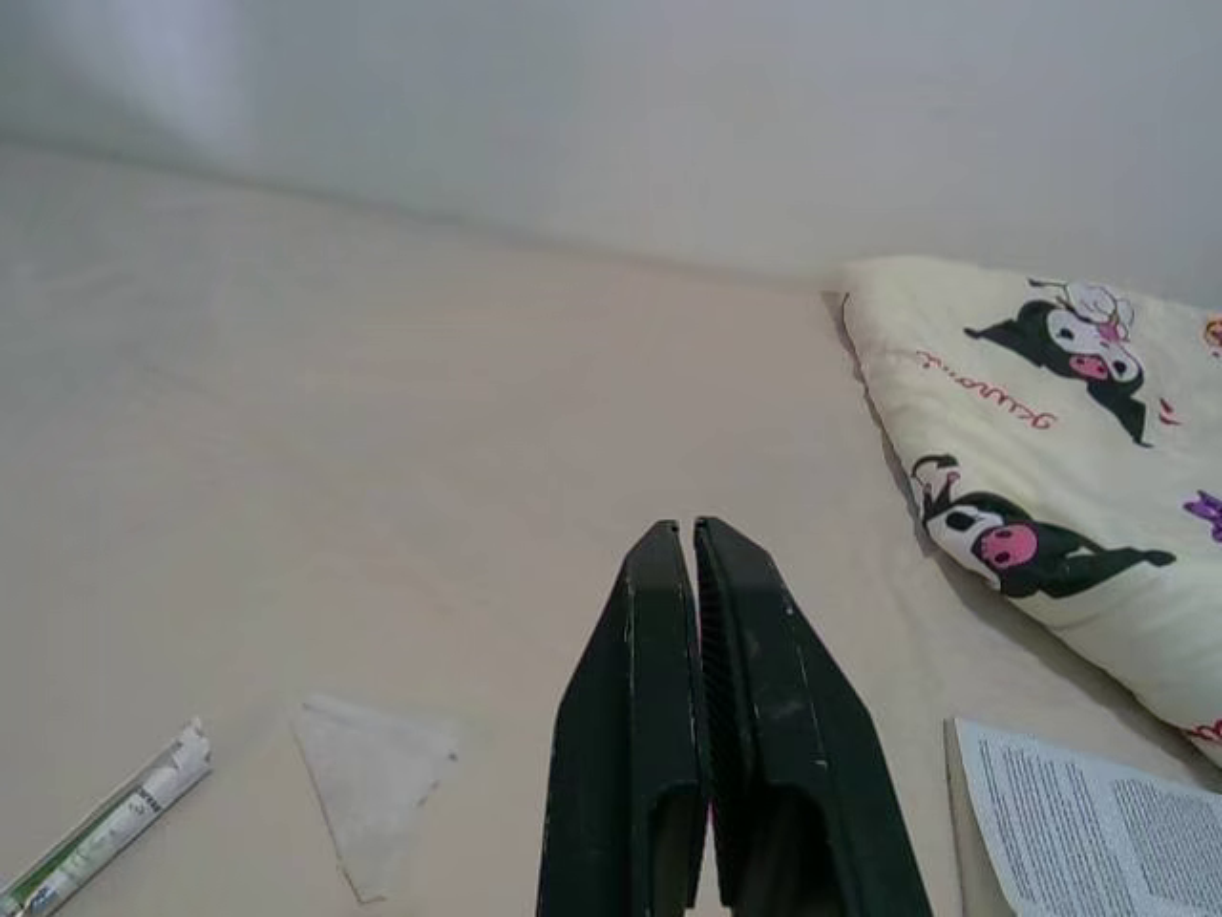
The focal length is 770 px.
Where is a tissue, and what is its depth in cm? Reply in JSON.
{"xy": [373, 784], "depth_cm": 44.1}
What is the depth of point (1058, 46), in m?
0.871
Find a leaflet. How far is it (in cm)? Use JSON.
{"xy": [1089, 824], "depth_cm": 47.8}
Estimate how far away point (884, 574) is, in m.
0.641
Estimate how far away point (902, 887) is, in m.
0.061
